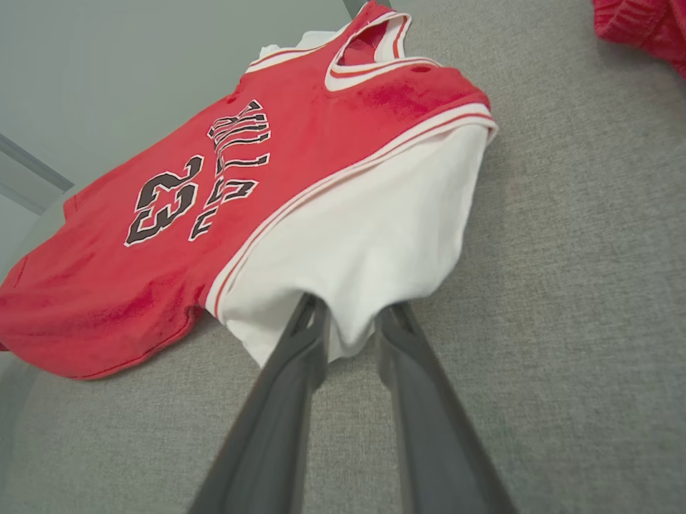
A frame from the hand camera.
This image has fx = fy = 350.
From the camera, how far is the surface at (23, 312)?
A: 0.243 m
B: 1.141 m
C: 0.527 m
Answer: A: 0.243 m
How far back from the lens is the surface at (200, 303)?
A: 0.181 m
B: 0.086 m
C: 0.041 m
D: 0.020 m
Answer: A: 0.181 m
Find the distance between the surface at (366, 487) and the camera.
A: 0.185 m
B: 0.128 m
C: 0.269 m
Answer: B: 0.128 m
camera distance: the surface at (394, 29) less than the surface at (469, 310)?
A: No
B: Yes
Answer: A: No
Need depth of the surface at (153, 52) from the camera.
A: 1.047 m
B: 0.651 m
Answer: B: 0.651 m
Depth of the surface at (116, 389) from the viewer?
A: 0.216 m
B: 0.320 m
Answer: A: 0.216 m
